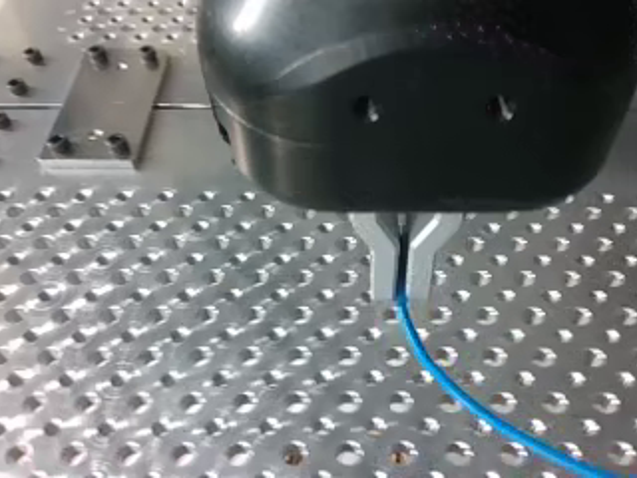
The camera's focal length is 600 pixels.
Estimate depth: the surface at [317, 271]. Use a full sentence.
Measured from the camera, the surface at [317, 271] is 275 millimetres away.

So how much further back is the surface at [30, 182] than the surface at [78, 407], then? Use a full sentence.
Seen from the camera, the surface at [30, 182] lies further off than the surface at [78, 407] by about 80 millimetres.

Which one is deeper in the image, the surface at [510, 311] or the surface at [397, 439]? Use a full sentence.
In this photo, of the surface at [397, 439] and the surface at [510, 311], the more distant one is the surface at [510, 311].

